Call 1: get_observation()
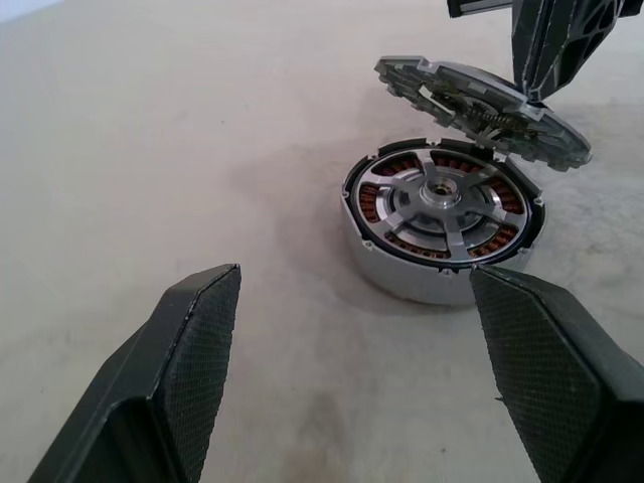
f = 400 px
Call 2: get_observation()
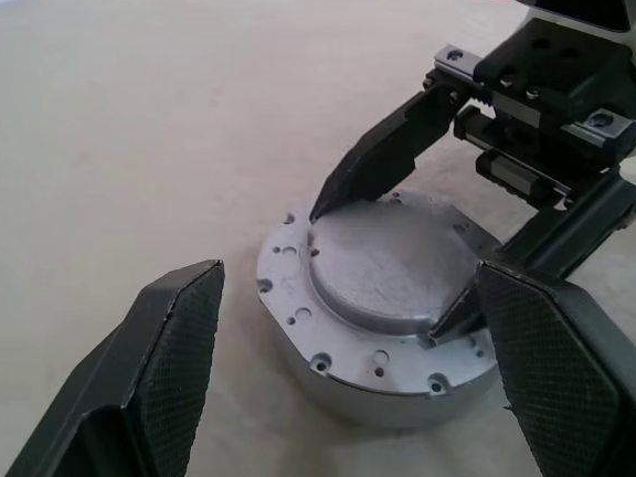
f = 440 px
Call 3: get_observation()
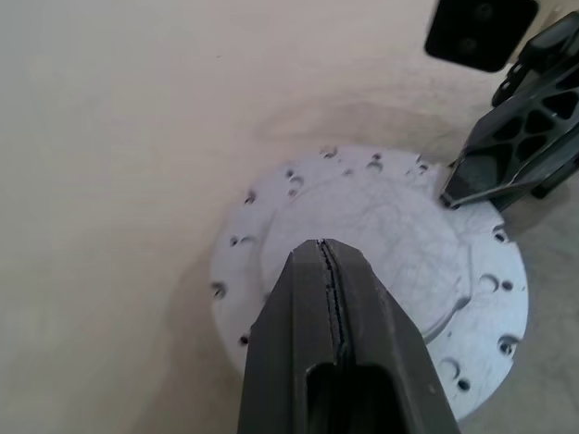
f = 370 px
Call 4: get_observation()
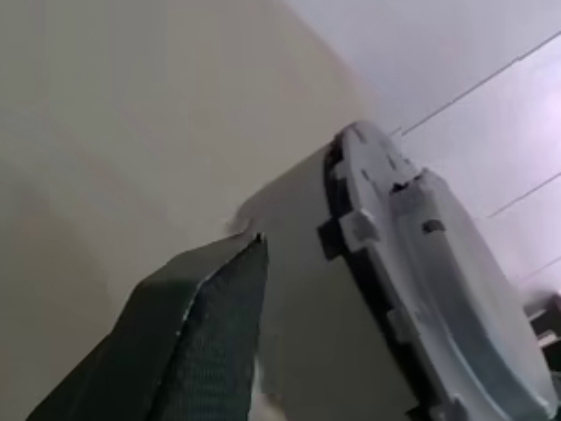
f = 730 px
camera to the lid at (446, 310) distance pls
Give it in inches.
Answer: 4.9 inches.
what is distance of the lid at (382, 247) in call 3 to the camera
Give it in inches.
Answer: 4.4 inches.
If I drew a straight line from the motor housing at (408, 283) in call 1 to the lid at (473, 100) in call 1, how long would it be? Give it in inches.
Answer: 2.8 inches.
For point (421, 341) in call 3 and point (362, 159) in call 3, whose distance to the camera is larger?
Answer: Point (362, 159) in call 3.
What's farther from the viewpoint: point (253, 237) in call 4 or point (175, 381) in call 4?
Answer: Point (253, 237) in call 4.
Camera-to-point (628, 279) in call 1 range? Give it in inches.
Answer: 6.2 inches.
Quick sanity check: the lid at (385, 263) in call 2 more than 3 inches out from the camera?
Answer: Yes.
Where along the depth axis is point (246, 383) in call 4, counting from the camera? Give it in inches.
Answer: 3.8 inches.
